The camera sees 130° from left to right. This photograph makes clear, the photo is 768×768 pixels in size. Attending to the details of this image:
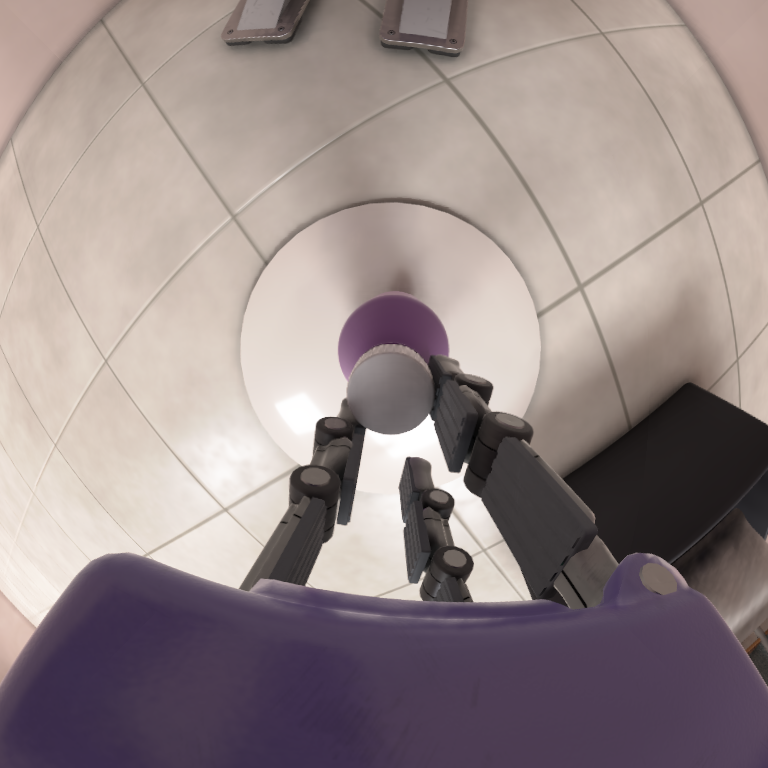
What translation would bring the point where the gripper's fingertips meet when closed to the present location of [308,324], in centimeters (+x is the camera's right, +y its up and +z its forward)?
(-8.4, 8.9, 20.7)

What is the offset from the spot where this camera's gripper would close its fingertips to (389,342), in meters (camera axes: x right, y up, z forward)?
(-0.001, 0.044, 0.010)

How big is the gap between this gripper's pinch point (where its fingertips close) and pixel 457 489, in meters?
0.345

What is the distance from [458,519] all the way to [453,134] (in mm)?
513

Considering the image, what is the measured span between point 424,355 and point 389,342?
0.019 metres

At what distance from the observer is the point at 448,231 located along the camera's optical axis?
32.6 centimetres

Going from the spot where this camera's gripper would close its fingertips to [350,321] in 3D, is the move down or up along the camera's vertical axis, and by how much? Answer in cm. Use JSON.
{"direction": "up", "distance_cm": 6.2}

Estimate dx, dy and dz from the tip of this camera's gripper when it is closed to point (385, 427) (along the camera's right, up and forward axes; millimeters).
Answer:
(-3, 8, -14)

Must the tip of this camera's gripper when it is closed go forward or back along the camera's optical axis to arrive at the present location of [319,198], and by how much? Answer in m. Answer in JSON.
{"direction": "forward", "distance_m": 0.186}

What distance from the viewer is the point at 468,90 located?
11.08 inches

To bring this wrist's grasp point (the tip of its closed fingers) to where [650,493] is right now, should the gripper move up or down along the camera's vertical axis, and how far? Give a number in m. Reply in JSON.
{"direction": "down", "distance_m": 0.112}

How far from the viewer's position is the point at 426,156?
314 millimetres

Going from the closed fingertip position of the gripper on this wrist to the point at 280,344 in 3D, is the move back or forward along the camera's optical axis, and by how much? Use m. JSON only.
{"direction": "forward", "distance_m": 0.215}

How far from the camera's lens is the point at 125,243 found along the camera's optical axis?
0.337m

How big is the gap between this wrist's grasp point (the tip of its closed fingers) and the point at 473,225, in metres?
0.296

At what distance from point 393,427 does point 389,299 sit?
0.089 m

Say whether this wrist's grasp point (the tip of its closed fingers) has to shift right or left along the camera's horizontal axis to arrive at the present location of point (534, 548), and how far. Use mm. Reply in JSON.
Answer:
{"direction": "right", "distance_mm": 27}

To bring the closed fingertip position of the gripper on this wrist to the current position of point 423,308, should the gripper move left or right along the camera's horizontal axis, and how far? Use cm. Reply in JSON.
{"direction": "right", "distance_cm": 2.0}

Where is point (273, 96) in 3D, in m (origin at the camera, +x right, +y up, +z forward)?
(-0.131, 0.341, 0.284)

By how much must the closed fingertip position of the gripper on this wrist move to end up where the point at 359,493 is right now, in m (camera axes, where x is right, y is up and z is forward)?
(-0.037, -0.127, 0.309)
